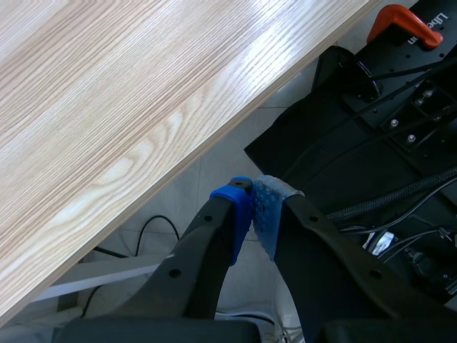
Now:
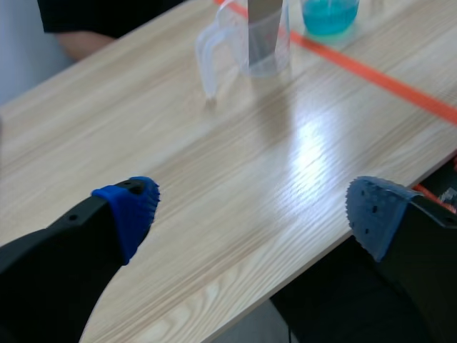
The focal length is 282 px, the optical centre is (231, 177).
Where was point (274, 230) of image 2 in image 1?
[242, 43]
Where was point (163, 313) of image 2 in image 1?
[123, 151]
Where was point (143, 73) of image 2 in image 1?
out of view
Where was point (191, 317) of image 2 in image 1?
[155, 150]
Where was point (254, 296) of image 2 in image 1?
[223, 117]
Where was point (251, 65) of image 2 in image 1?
out of view
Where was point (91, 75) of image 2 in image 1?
out of view
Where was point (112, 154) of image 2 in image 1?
out of view
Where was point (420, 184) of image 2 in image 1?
[411, 11]
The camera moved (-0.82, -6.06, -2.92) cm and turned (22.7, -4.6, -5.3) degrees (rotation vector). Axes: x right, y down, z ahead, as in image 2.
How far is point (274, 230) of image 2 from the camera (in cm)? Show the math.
Match in image 1: (242, 43)
Lens distortion: small
Without the rotation = (242, 43) rotated by (-22.7, 4.6, 5.3) degrees = (269, 165)
Shift in y = 165 - 230 = -65 px
Pixels from centre = 165 - 177 = -12 px
Depth = (focal length * move down - pixels from centre * move ahead) / shift = (282 * (-6.06) - (-12) * (-2.92)) / (-65) = (-1708.92 - 35.04) / (-65) = -1743.96 / (-65) = 26.8 cm
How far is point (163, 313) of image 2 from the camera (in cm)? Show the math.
Match in image 1: (123, 151)
Lens distortion: small
Without the rotation = (123, 151) rotated by (-22.7, 4.6, 5.3) degrees = (143, 255)
Shift in y = 255 - 313 = -58 px
Pixels from centre = 255 - 177 = 78 px
Depth = (focal length * move down - pixels from centre * move ahead) / shift = (282 * (-6.06) - 78 * (-2.92)) / (-58) = (-1708.92 - (-227.76)) / (-58) = -1481.16 / (-58) = 25.5 cm
